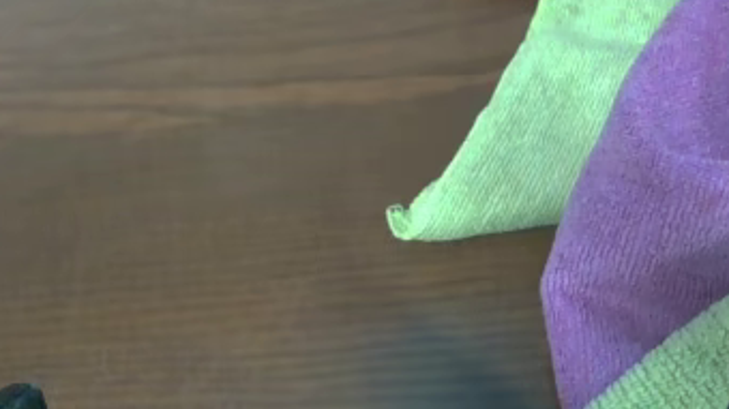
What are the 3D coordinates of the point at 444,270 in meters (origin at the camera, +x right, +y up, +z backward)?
(0.029, -0.024, -0.253)

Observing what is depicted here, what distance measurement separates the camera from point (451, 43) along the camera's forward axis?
0.333 m

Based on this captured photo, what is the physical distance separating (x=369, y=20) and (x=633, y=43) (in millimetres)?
131

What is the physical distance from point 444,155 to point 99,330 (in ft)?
0.490

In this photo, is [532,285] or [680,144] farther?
[532,285]

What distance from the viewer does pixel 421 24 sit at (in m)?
0.344

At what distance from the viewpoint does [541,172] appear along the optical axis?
261 mm

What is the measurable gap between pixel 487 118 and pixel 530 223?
49mm

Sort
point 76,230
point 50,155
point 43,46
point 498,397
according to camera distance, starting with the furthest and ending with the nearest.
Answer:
point 43,46, point 50,155, point 76,230, point 498,397

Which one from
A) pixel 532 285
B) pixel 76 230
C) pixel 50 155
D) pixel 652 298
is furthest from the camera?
pixel 50 155

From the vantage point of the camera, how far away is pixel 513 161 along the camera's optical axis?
266mm

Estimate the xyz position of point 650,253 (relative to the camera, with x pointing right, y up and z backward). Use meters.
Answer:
(0.086, -0.015, -0.206)

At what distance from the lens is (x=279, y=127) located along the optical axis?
1.022 ft

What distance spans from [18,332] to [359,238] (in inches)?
5.17

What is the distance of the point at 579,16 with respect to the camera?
11.78 inches

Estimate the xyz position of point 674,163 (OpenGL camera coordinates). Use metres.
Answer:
(0.097, 0.013, -0.215)

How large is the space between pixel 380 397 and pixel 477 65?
6.49 inches

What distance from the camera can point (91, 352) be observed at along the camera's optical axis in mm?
251

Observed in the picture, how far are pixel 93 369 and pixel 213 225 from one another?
0.069 meters

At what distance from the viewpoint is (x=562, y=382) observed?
0.198m

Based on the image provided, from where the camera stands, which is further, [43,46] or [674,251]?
[43,46]

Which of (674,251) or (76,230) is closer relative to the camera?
(674,251)

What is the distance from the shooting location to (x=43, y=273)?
0.277 m
